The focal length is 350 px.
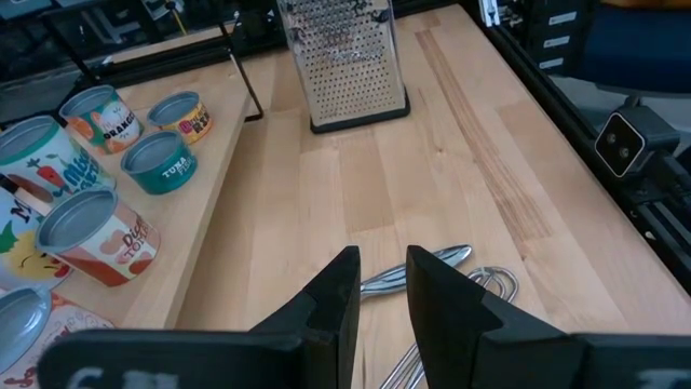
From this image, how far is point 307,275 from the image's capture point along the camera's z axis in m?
0.31

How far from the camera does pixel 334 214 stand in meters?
0.35

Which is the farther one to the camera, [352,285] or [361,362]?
[361,362]

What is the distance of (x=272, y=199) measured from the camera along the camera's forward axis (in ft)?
1.26

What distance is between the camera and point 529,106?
39.7 cm

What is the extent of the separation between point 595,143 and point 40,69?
14.838ft

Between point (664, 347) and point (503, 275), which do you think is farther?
point (503, 275)

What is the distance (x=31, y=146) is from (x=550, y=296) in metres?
0.44

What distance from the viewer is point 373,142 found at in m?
0.41

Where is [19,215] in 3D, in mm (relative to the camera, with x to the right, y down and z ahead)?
(-261, 13, 274)

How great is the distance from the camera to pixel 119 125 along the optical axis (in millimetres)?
409

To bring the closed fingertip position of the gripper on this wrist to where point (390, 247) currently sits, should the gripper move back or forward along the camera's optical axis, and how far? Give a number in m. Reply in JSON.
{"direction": "forward", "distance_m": 0.203}

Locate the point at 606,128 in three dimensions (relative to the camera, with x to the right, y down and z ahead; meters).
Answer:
(0.223, -0.061, 0.300)

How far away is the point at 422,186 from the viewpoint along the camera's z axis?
35.1cm

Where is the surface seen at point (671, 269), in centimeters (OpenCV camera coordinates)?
(24.1, 5.3, 25.9)

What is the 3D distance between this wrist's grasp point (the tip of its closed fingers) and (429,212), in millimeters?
230

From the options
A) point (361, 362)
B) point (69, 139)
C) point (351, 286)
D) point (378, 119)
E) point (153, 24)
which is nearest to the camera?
point (351, 286)

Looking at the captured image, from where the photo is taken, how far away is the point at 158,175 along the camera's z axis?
0.34 meters

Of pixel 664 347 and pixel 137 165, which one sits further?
pixel 137 165

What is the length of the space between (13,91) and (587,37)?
15.036 ft

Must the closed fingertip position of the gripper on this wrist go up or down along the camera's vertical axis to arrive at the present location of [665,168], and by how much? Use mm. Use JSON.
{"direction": "up", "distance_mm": 42}

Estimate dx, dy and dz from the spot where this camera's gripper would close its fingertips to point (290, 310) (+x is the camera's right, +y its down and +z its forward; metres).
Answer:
(-0.021, 0.002, -0.044)

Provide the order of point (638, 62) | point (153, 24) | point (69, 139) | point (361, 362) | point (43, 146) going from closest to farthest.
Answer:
point (361, 362), point (43, 146), point (69, 139), point (638, 62), point (153, 24)

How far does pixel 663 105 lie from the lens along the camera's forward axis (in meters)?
1.16

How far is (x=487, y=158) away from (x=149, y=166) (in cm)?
34.3

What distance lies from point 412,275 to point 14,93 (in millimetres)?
4597

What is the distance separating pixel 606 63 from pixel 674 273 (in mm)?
898
